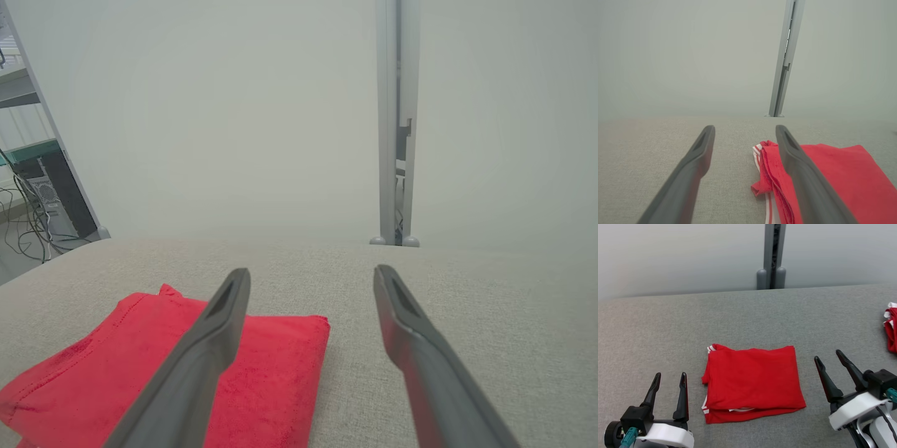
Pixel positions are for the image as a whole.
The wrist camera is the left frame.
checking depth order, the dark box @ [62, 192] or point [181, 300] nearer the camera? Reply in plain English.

Point [181, 300] is in front.

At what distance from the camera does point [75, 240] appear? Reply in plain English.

150.1 centimeters, roughly.

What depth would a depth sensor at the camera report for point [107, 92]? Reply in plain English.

Depth: 84.4 centimeters.

